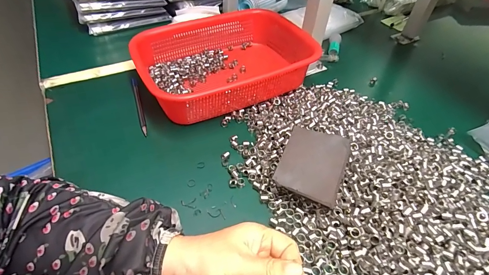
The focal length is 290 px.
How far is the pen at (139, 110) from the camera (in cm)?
46.5
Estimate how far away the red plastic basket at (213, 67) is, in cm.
50.2
